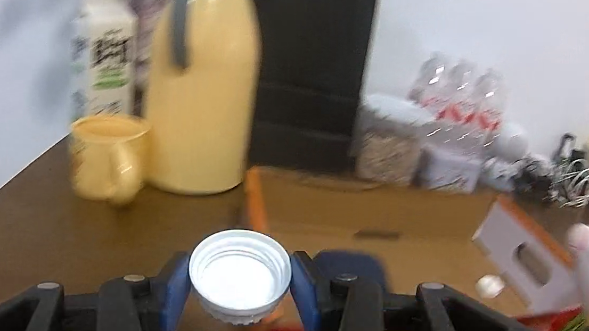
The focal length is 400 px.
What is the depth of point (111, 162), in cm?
42.0
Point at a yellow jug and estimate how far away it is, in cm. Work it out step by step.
Position in the image: (202, 106)
Edges: (151, 58), (258, 72)
Span in the image = √((258 − 151)² + (72 − 58)²) = 108 px
Real span ≈ 13.4 cm
Distance from the camera = focal length × real span / span in the image = 400 × 13.4 / 108 = 49.6 cm
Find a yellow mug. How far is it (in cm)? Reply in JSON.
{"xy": [109, 156], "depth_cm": 41.9}
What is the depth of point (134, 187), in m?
0.41
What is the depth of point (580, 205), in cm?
63.3
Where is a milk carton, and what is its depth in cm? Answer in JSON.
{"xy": [104, 58], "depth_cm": 51.3}
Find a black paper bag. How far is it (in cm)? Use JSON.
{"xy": [309, 63], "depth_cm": 57.2}
